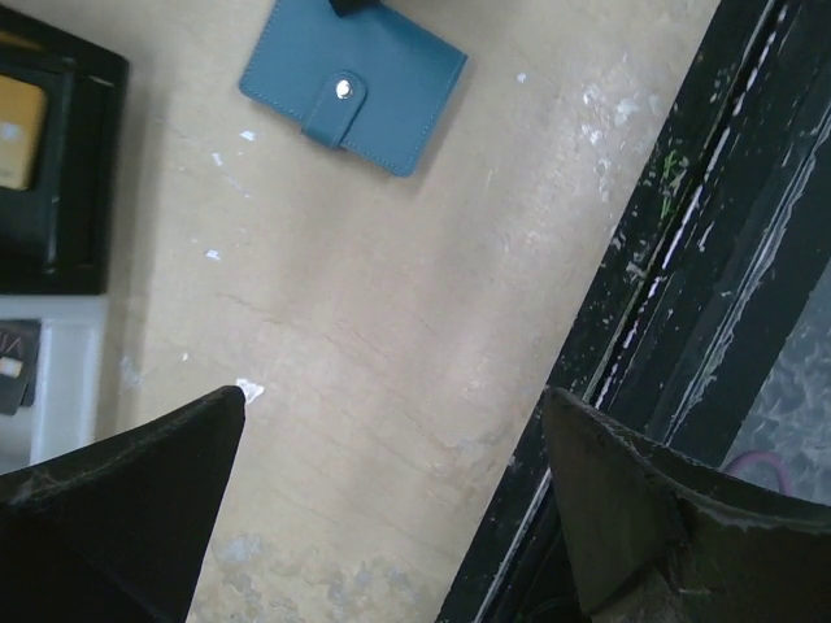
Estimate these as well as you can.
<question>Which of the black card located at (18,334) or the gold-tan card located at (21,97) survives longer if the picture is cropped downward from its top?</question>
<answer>the black card</answer>
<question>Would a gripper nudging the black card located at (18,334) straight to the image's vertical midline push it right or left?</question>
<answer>right</answer>
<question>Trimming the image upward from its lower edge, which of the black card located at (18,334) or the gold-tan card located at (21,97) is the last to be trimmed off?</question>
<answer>the gold-tan card</answer>
